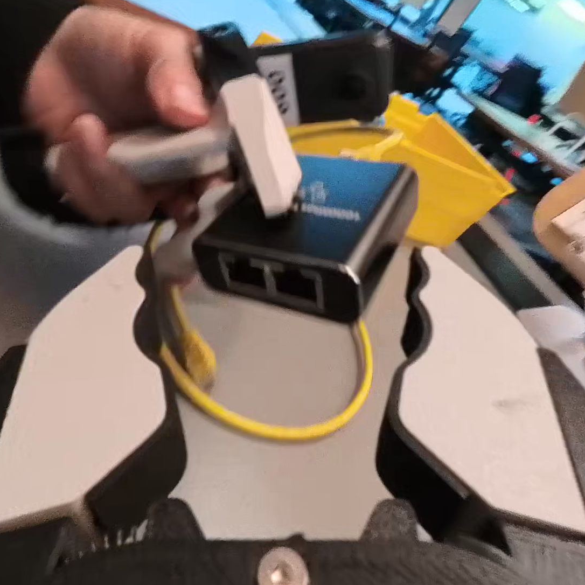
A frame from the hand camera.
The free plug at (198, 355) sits 243 millimeters from the camera.
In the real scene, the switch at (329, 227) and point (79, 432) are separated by 79 millimeters, point to point.
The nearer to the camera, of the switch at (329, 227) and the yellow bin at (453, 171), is the switch.
